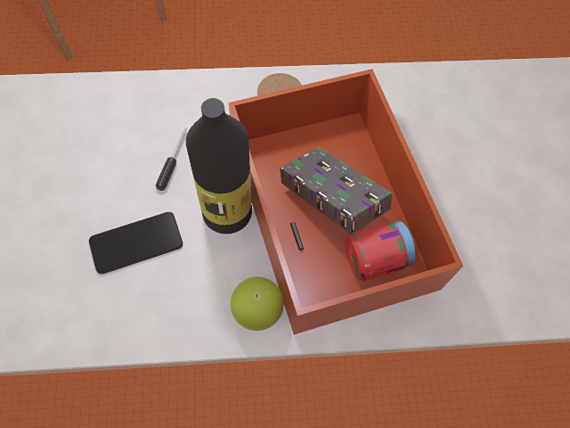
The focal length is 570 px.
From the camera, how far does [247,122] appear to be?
1.018m

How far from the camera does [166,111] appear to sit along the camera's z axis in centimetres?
109.5

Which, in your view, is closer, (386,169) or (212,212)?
(212,212)

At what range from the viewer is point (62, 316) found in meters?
0.924

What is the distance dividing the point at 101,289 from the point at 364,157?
1.699 ft

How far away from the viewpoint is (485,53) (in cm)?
218.4

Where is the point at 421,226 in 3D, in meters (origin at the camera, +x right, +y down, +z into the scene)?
(0.226, 0.020, 0.950)

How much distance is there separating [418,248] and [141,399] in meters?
1.009

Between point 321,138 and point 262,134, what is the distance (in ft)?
0.368

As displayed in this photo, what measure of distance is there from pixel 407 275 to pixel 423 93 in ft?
1.259

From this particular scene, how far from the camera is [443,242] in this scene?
88.4 cm

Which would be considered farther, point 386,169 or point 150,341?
point 386,169

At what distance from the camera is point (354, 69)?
3.778 ft

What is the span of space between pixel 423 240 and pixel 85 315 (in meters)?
0.568

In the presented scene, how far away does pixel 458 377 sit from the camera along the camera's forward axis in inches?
65.97

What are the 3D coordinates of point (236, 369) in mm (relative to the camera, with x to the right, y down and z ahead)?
(-141, 451, 1664)

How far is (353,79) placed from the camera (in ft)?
3.281

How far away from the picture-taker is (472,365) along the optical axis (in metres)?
1.692

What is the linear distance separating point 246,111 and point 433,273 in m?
0.413

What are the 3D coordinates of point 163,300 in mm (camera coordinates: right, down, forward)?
(-199, 142, 940)

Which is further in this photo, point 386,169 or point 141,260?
point 386,169
